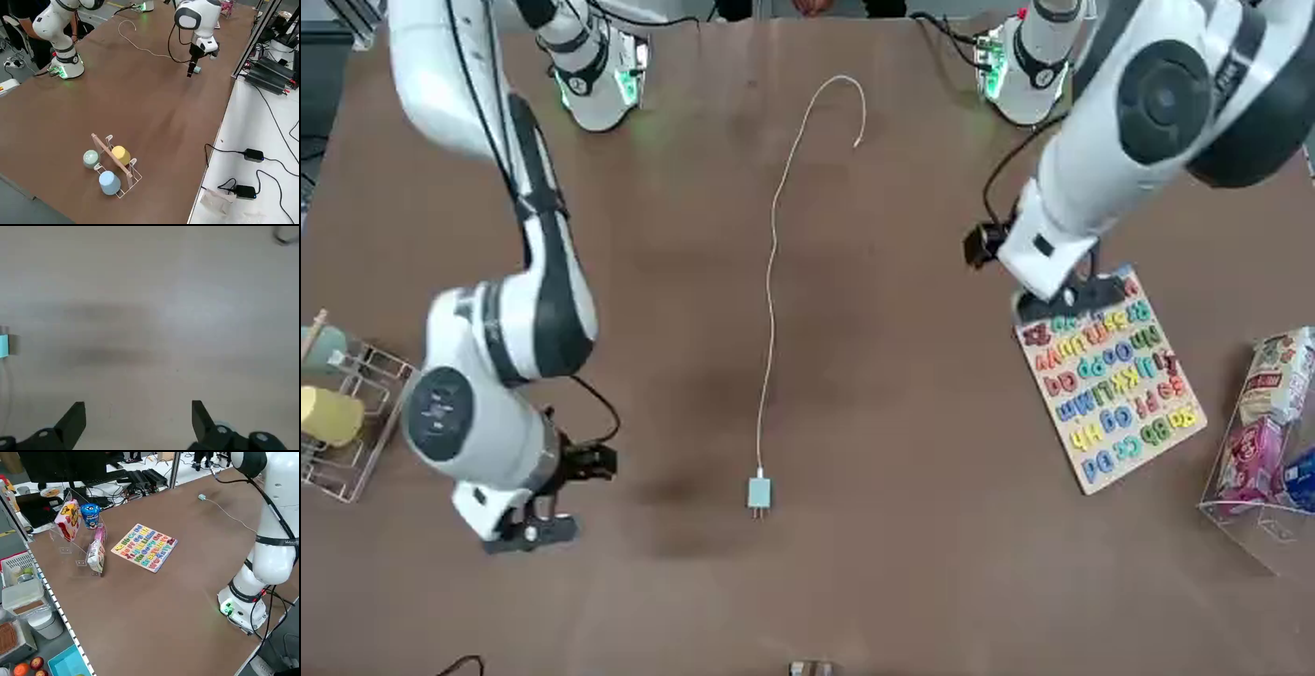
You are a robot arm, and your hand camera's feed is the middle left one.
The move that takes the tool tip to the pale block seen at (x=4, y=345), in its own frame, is 26.9 centimeters to the left, 2.0 centimeters up and 18.8 centimeters forward.
